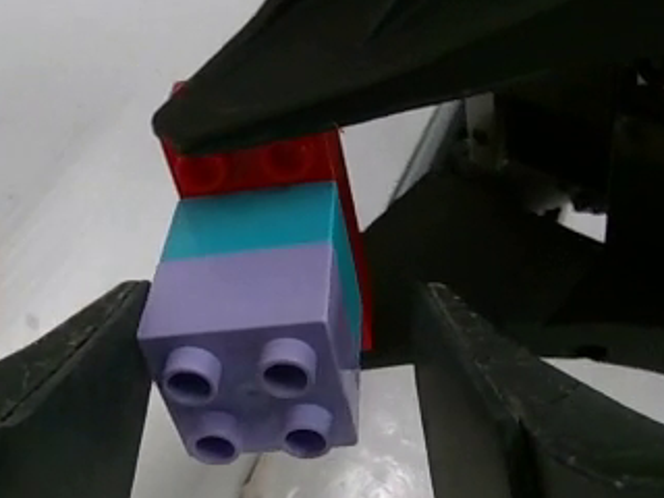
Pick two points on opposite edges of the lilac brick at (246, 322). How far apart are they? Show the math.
Physical size ≈ 3.4 cm
Endpoints: (238, 253), (261, 451)
Apparent size = sqrt((261 - 238)^2 + (451 - 253)^2) = 199 px
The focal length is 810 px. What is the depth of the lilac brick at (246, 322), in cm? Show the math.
Distance = focal length * physical size / apparent size = 810 * 3.4 / 199 = 13.8 cm
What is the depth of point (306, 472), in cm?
36.8
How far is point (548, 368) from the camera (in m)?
0.099
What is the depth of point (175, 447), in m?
0.334
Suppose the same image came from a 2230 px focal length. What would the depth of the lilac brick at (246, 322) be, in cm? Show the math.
Distance = focal length * physical size / apparent size = 2230 * 3.4 / 199 = 38.1 cm
